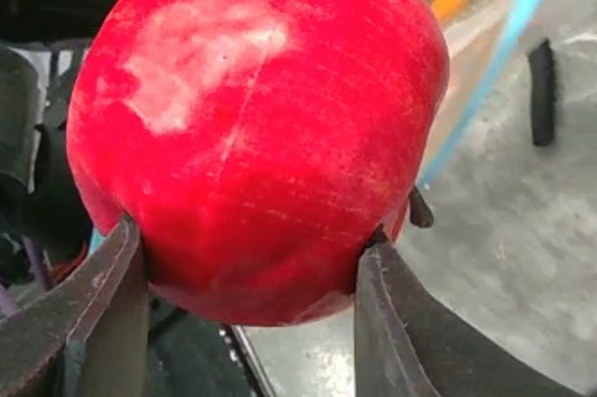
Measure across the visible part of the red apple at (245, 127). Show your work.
True size ≈ 6.2 cm
Opposite edges: (79, 75), (412, 179)
Size in the image = √((412 − 79)² + (179 − 75)²) = 349 px
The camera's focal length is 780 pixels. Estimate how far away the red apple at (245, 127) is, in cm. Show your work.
Distance = focal length × true size ÷ size in the image = 780 × 6.2 ÷ 349 = 13.9 cm
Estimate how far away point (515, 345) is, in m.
0.33
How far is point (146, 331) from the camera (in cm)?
11.5
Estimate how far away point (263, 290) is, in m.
0.13
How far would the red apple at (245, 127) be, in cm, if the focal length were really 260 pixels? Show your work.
Distance = focal length × true size ÷ size in the image = 260 × 6.2 ÷ 349 = 4.6 cm
